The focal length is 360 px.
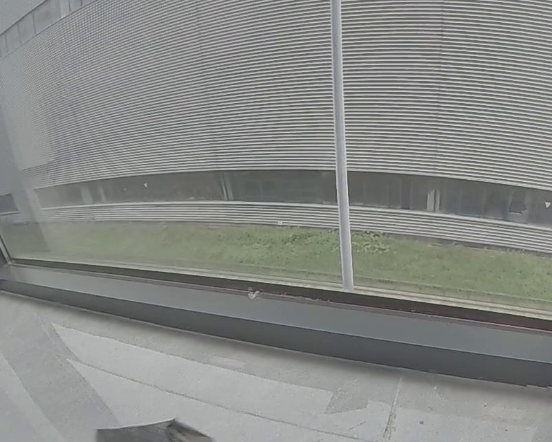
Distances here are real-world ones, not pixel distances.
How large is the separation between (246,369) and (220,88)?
15.29 inches

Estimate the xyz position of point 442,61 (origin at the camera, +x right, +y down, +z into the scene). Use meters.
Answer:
(0.171, -0.187, 0.372)

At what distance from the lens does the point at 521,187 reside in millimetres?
369

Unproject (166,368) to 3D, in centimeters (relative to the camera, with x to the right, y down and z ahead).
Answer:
(-17.6, 21.2, 52.8)

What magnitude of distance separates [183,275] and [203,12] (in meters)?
0.427

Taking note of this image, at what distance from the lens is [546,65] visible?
316 mm

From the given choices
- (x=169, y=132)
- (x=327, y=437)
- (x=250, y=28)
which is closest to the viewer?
(x=327, y=437)

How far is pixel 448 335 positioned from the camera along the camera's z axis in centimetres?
41.3

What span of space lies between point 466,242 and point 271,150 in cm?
28.8

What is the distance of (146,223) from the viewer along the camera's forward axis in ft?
2.215

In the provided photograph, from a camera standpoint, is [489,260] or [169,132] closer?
[489,260]

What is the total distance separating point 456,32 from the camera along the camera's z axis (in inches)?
13.99

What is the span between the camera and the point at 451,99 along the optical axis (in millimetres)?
382

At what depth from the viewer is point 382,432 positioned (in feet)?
1.138

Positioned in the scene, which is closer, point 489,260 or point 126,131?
point 489,260

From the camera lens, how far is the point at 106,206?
71.2 centimetres

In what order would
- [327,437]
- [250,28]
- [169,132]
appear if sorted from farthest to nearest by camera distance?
[169,132]
[250,28]
[327,437]

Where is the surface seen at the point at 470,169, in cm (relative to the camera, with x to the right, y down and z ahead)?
(22.3, -7.1, 39.5)

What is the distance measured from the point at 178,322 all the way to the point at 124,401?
6.42 inches

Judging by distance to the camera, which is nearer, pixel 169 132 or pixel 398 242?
pixel 398 242

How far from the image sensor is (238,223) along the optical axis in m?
0.581

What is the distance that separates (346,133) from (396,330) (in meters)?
0.266

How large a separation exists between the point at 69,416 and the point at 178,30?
55.8cm
